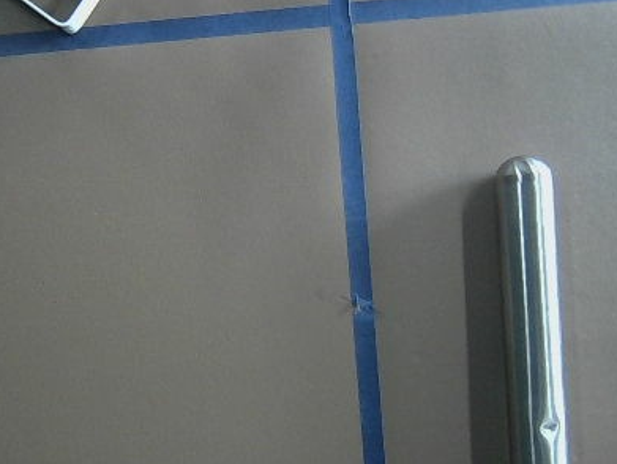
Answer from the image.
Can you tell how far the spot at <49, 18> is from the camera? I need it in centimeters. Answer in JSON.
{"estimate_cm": 32.3}
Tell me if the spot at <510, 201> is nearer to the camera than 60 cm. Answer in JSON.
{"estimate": true}
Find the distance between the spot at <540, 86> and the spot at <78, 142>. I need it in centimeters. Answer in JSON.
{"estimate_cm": 21.3}
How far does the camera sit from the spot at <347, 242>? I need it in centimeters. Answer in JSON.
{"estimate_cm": 34.3}
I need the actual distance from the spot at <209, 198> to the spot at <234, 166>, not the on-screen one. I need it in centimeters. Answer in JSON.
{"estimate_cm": 1.9}
